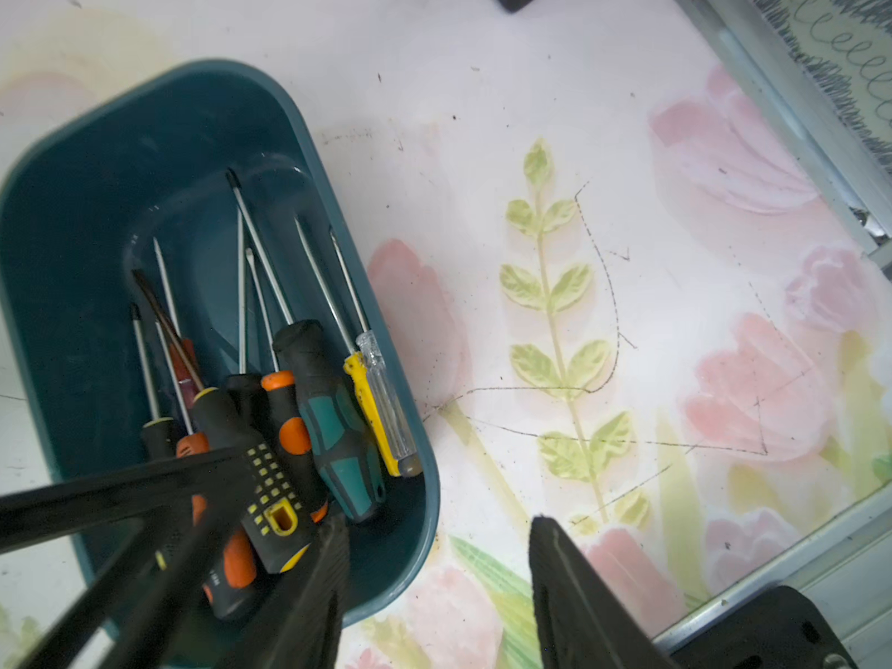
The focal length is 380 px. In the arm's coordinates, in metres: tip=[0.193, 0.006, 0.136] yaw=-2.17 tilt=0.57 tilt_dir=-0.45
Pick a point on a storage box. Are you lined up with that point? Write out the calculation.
Storage box: at (78, 231)
Where the gripper would land: (457, 445)
Error right in the picture ≈ -0.216 m
Error up in the picture ≈ 0.113 m
Picture right, in the arm's axes = (cos(yaw), sin(yaw)) = (cos(-2.17), sin(-2.17)) = (-0.564, -0.826)
Picture up, in the arm's axes = (-sin(yaw), cos(yaw)) = (0.826, -0.564)
Move = error right × picture right + error up × picture up = -0.216 × (-0.564, -0.826) + 0.113 × (0.826, -0.564) = (0.215, 0.115) m
New position = tip + move = (0.193, 0.006) + (0.215, 0.115) = (0.408, 0.121) m
Length of the move = √(0.215² + 0.115²) = 0.244 m
Lined up (within 0.02 m)? 0.244 ≥ 0.02, so no
